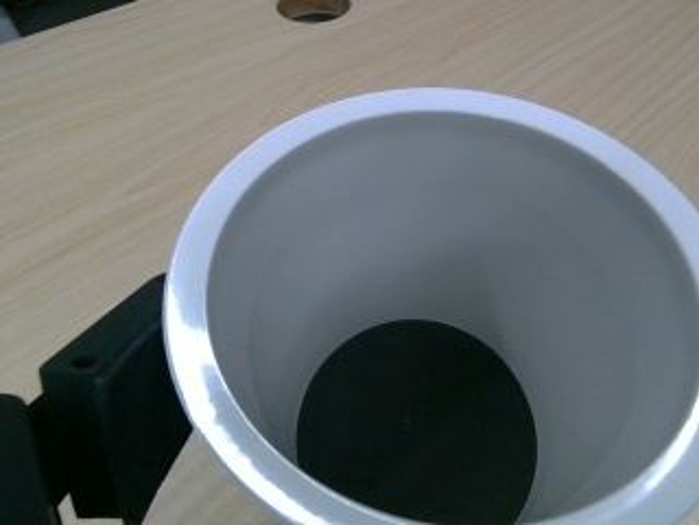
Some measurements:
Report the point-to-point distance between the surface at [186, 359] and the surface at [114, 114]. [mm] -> about 236 mm
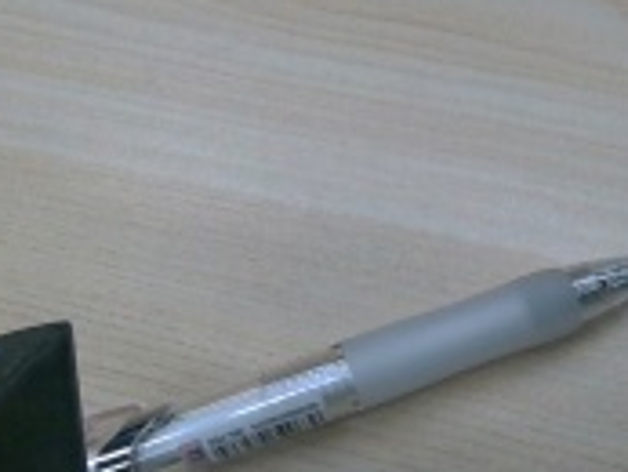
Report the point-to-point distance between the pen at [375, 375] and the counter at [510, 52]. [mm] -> about 77 mm
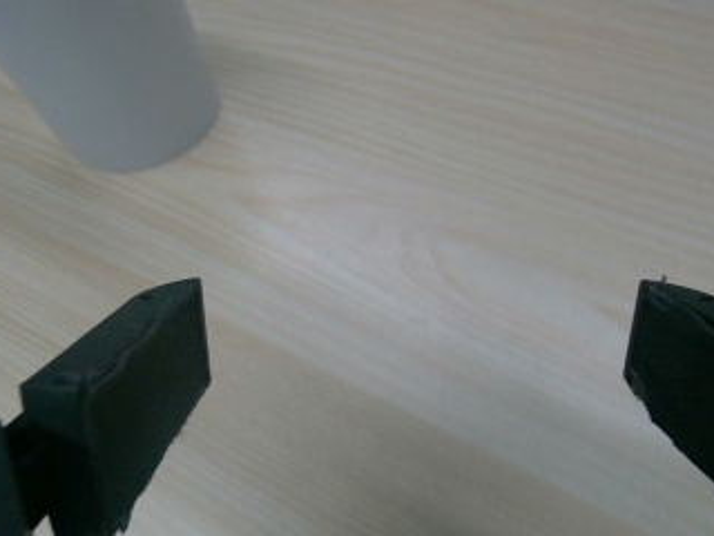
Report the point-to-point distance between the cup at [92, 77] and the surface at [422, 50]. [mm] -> about 172 mm
